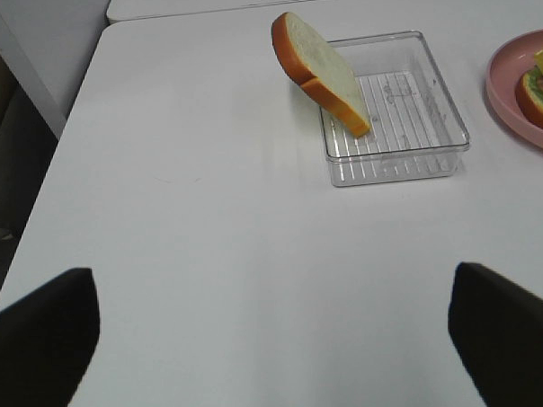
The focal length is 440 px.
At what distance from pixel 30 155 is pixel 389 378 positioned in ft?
2.02

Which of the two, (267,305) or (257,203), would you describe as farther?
(257,203)

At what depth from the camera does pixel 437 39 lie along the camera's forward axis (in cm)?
57.5

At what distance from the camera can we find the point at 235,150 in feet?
1.62

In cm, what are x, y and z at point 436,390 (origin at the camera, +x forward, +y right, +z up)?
(32.8, 11.8, -13.3)

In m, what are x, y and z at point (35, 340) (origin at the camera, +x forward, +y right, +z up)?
(0.093, -0.048, -0.028)

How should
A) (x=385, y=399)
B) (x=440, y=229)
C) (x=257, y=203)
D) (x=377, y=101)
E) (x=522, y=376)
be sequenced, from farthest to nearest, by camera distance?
1. (x=377, y=101)
2. (x=257, y=203)
3. (x=440, y=229)
4. (x=385, y=399)
5. (x=522, y=376)

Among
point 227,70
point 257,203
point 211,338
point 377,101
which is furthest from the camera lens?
point 227,70

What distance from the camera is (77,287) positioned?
0.11m

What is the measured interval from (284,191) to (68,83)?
34.8cm

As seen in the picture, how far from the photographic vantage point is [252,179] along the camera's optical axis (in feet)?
1.53

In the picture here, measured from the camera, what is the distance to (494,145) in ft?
1.51

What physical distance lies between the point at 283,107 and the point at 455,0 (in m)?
0.32

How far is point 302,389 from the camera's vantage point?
337 millimetres

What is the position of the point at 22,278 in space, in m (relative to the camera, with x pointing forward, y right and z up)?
(0.421, -0.231, -0.069)

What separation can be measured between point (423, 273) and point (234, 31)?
44.0cm

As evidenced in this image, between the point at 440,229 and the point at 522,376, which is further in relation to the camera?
the point at 440,229

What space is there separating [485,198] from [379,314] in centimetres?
16.0

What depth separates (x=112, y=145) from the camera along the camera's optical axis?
20.35 inches

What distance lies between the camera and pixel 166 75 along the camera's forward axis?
0.59 m

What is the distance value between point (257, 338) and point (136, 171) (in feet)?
0.77

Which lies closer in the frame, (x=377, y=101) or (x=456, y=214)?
(x=456, y=214)

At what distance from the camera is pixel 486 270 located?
11.3 centimetres
